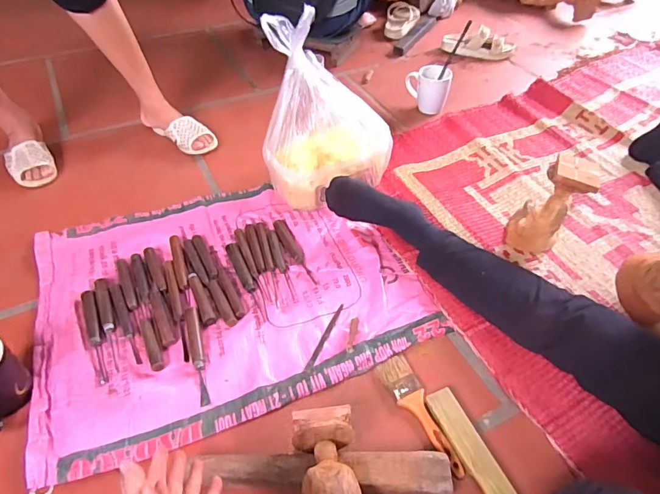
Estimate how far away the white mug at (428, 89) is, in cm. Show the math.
Opposite edges: (428, 64), (428, 115)
Real size parallel to the image plane: about 13.5 cm
Size in pixels = 115 - 64 = 51 px
Focal length: about 460 px
Depth = focal length * real size / size in pixels = 460 * 13.5 / 51 = 121.8 cm
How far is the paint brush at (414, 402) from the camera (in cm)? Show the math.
Opposite edges: (386, 360), (464, 477)
Real size parallel to the image plane: about 20.1 cm
Size in pixels = sqrt((464 - 386)^2 + (477 - 360)^2) = 141 px
Depth = focal length * real size / size in pixels = 460 * 20.1 / 141 = 65.6 cm
